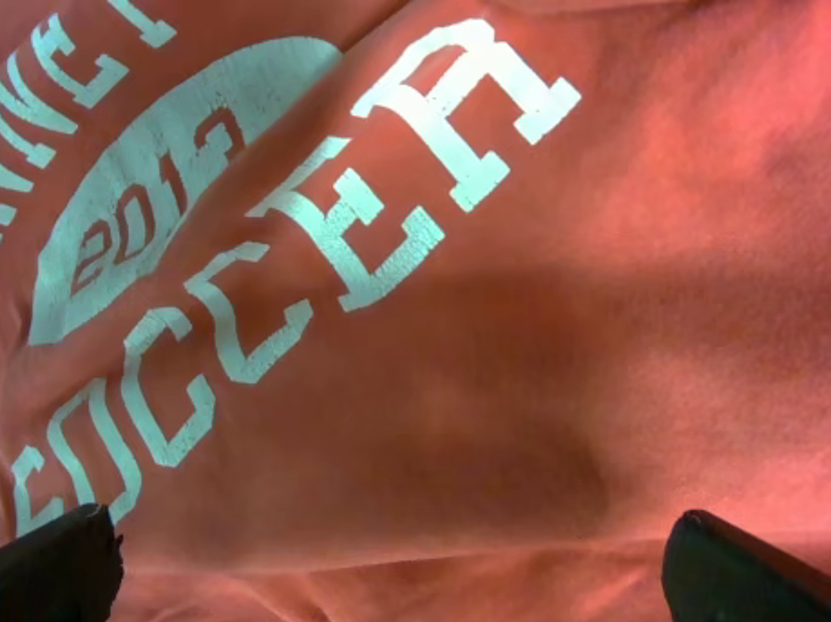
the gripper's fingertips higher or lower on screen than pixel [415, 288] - lower
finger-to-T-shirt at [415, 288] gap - 7.0 centimetres
